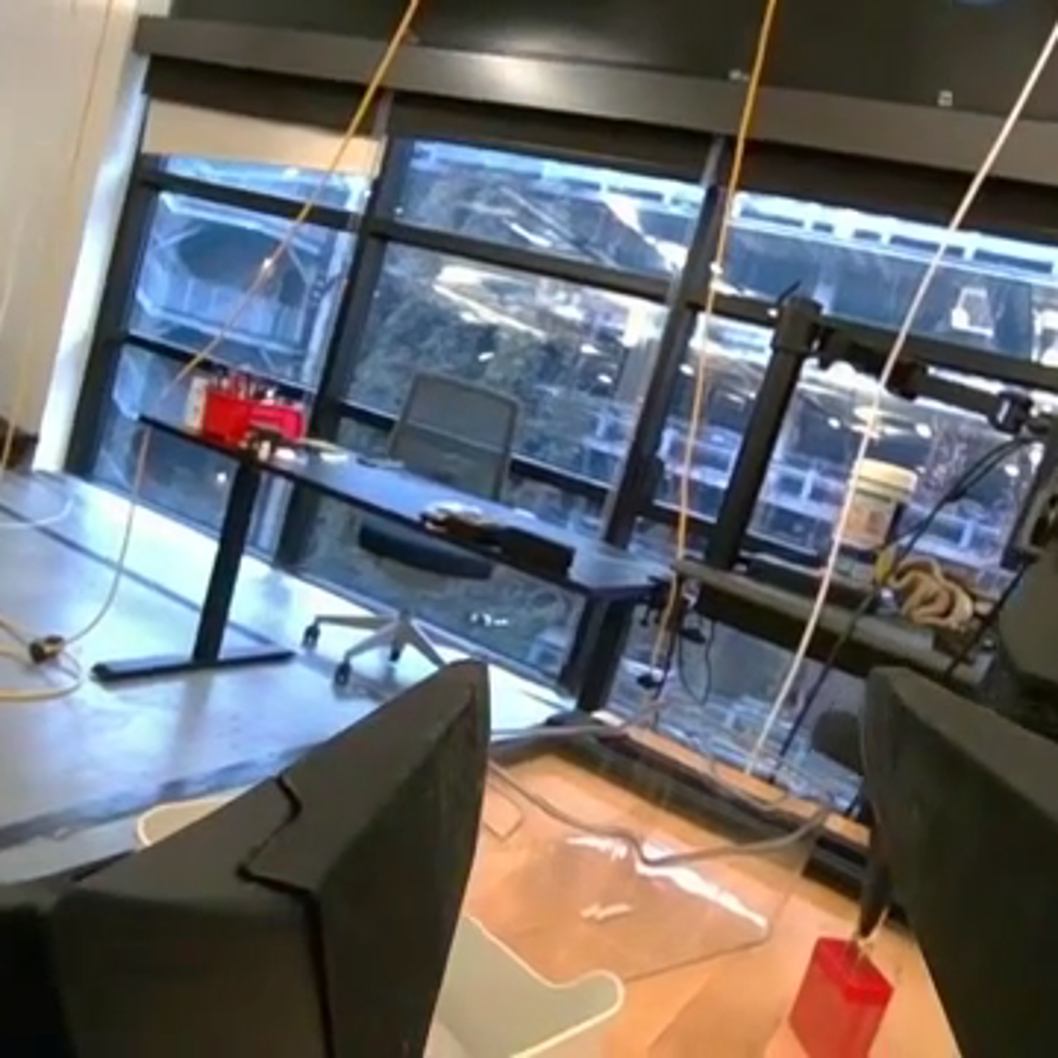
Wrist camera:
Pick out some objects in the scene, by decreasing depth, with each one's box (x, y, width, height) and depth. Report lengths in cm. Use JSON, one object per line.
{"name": "black office chair", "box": [303, 373, 217, 312], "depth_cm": 366.9}
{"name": "red tool box", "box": [197, 385, 109, 62], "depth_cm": 259.7}
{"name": "black desk", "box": [94, 417, 576, 294], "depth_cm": 217.7}
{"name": "white plastic bucket", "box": [838, 458, 79, 95], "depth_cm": 154.4}
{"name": "clear plastic sheet", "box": [467, 732, 359, 250], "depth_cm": 68.2}

